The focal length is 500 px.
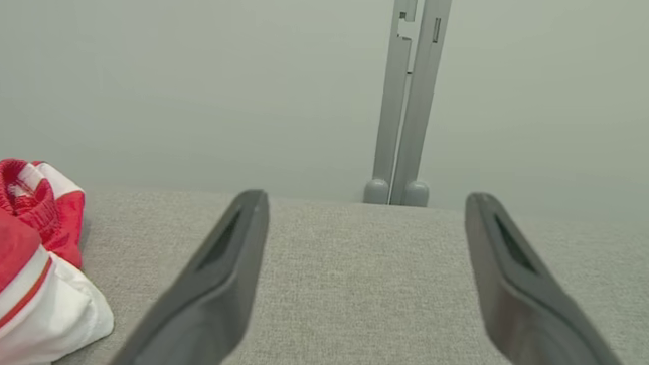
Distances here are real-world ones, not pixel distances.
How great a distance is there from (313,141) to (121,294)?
1.585ft

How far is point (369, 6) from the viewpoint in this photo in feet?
2.248

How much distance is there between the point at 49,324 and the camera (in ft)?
0.826

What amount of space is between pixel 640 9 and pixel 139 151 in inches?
30.63

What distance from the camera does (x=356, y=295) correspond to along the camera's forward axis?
13.35 inches

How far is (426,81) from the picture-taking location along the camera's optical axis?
0.733 m

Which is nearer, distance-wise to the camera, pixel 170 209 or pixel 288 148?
pixel 170 209

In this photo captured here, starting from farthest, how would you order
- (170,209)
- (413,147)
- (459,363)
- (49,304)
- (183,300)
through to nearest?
(413,147) > (170,209) > (459,363) > (49,304) > (183,300)

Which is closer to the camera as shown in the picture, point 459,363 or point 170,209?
point 459,363

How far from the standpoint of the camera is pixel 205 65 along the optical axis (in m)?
0.719

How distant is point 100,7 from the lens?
682mm

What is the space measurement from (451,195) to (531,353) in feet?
2.524

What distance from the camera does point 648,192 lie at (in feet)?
2.677

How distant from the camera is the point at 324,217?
446 millimetres

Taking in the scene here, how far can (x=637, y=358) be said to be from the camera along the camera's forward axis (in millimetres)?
299

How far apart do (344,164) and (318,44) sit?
0.194 meters

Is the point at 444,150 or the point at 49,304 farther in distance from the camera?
the point at 444,150

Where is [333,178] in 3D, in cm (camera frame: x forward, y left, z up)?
(80.4, -1.5, 0.7)

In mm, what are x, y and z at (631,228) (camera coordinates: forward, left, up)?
(484, -314, -47)

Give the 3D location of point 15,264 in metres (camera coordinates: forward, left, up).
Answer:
(0.240, 0.148, -0.039)

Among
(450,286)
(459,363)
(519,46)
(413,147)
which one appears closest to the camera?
(459,363)

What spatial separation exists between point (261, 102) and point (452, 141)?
306 mm

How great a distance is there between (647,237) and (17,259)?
0.516m
